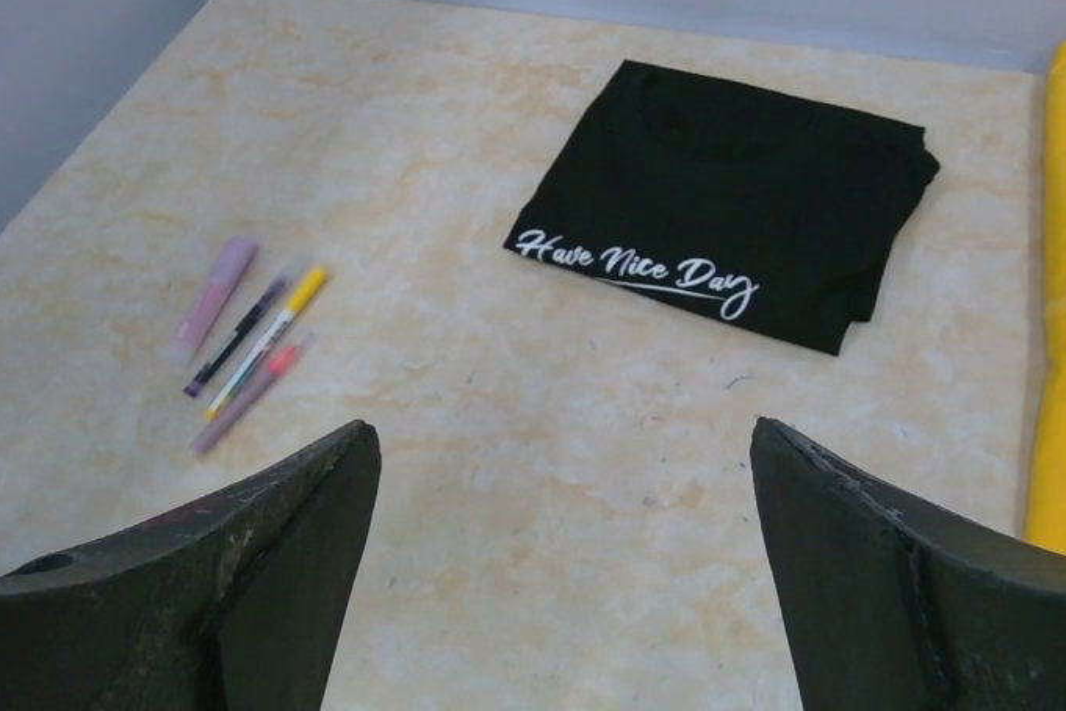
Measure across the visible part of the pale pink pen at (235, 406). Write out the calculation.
True span ≈ 11.7 cm
Edge pixels: (193, 450), (309, 332)
Apparent span = √((309 - 193)² + (450 - 332)²) = 165 px
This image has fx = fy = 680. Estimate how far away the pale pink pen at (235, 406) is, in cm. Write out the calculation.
Distance = focal length · true span / apparent span = 680 · 11.7 / 165 = 48.2 cm
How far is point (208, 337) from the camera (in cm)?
53.4
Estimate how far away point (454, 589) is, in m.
0.417
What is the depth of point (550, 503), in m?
0.435
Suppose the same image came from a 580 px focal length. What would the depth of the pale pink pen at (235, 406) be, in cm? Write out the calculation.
Distance = focal length · true span / apparent span = 580 · 11.7 / 165 = 41.1 cm
